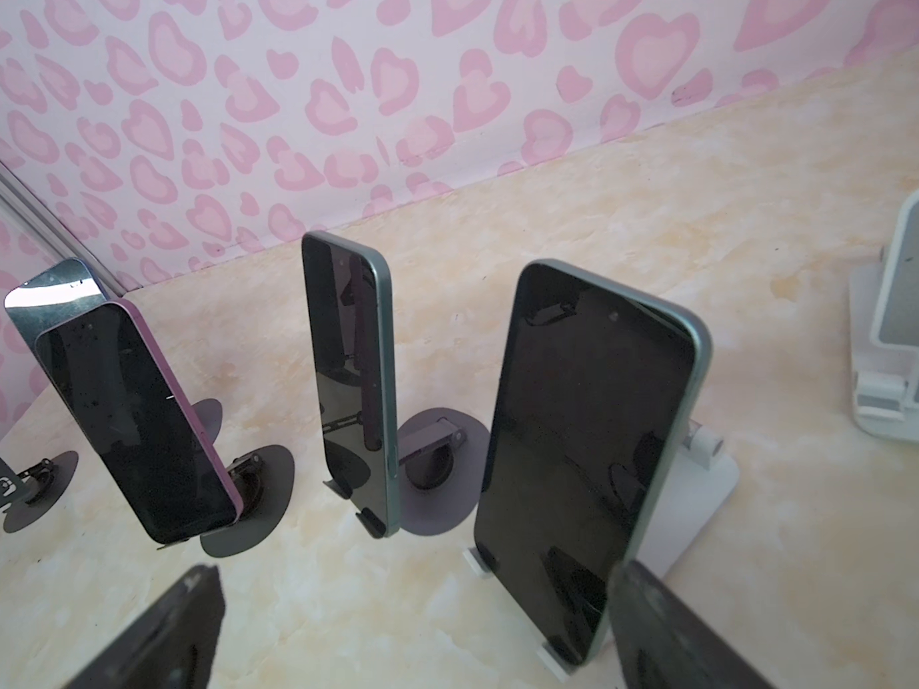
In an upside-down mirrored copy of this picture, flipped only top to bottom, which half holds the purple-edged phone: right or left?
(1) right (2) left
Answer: 2
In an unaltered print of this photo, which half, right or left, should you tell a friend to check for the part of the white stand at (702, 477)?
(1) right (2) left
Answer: 1
